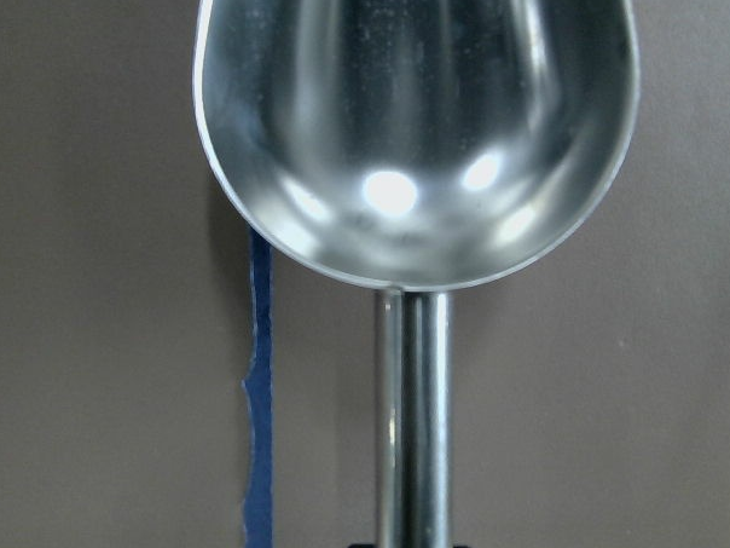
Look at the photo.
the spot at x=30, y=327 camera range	17.3 cm
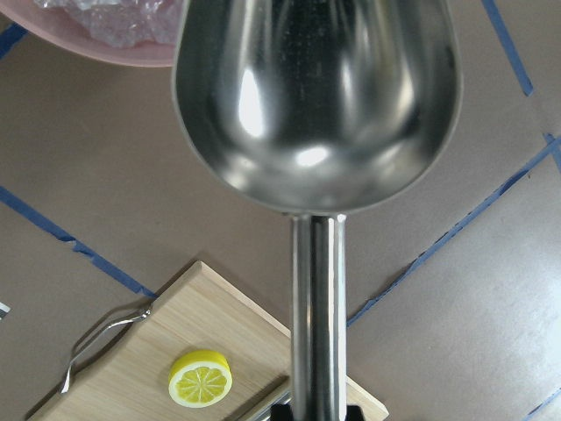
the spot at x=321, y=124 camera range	14.4 cm
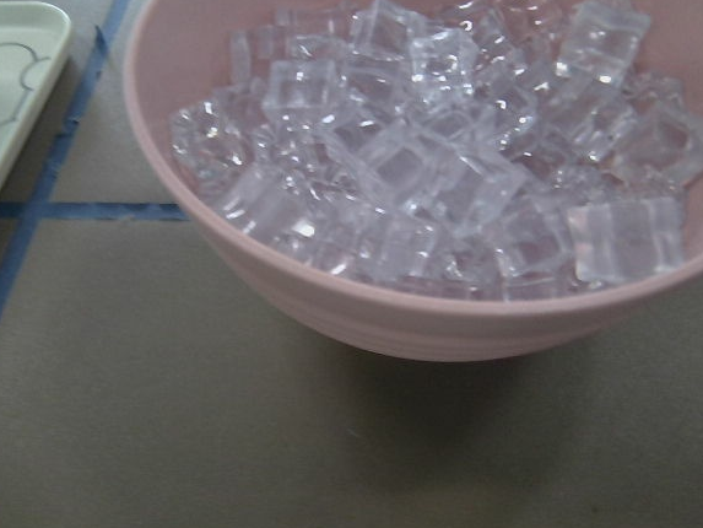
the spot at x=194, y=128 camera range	19.2 cm
